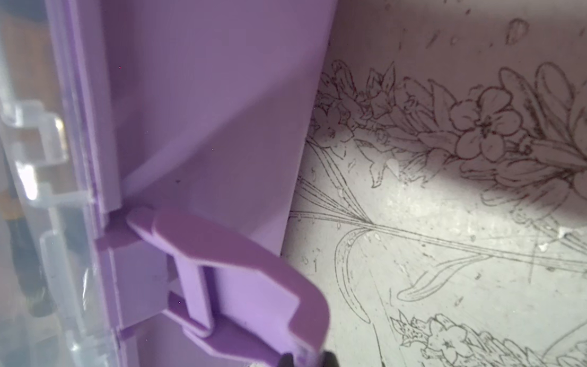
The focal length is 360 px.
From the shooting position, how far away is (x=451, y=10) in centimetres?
10.7

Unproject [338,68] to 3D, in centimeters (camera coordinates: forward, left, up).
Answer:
(14.1, -1.8, 4.3)

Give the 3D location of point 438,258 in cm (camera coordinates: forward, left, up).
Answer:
(13.7, -5.6, -2.7)

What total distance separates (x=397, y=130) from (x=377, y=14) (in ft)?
0.13

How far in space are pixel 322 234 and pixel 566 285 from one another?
98 mm

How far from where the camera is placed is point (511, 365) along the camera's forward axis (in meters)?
0.13

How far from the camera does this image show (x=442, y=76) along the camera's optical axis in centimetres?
11.5

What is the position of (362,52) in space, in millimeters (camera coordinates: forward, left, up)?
(131, -26, 46)

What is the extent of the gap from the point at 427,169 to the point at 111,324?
0.11 m

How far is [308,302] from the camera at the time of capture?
0.09 meters

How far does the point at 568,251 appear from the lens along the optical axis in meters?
0.11

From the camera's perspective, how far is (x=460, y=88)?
0.11 m

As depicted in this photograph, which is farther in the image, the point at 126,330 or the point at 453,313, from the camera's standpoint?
the point at 453,313

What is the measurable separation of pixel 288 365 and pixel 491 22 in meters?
0.10

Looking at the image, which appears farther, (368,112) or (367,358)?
(367,358)

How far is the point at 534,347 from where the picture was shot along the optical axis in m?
0.12

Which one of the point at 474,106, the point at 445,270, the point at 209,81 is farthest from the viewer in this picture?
the point at 445,270

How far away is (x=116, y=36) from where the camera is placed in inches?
2.65

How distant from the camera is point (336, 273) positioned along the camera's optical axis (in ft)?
0.59

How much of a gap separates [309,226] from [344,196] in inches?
1.22

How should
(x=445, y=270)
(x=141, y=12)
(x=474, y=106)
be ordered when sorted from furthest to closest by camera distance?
(x=445, y=270) → (x=474, y=106) → (x=141, y=12)

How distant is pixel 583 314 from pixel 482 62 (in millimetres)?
79

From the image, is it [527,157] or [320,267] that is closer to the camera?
[527,157]
